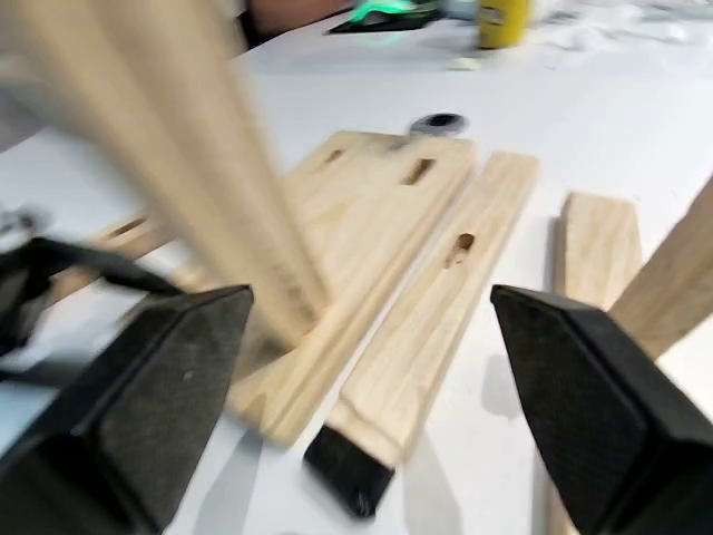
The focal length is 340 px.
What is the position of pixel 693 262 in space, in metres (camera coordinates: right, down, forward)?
(0.084, -0.006, 0.084)

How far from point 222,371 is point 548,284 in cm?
17.1

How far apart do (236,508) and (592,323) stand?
0.497 feet

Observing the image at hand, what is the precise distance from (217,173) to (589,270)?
167mm

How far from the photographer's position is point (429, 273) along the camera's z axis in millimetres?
180

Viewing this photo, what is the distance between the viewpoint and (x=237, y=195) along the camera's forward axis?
108 millimetres

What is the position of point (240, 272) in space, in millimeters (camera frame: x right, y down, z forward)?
(-43, -5, 121)

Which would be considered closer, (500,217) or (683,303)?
(683,303)

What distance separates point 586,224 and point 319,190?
170 mm

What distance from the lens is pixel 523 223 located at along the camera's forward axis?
0.716ft

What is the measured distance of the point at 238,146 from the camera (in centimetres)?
10.1

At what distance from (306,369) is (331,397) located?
0.02m

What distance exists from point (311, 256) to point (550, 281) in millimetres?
130

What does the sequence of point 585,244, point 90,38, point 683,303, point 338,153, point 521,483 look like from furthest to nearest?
1. point 338,153
2. point 585,244
3. point 521,483
4. point 683,303
5. point 90,38

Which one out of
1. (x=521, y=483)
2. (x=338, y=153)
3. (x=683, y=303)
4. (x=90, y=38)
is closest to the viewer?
(x=90, y=38)

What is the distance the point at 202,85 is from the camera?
86 millimetres

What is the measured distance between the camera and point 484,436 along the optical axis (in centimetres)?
14.0

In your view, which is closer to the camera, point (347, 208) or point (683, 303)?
point (683, 303)

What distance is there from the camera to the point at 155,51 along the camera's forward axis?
7.5cm

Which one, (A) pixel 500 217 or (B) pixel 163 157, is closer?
(B) pixel 163 157

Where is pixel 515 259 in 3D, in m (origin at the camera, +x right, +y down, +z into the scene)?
(0.091, -0.015, 0.200)

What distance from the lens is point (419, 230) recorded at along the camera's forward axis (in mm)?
201

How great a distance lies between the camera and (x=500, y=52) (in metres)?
0.43
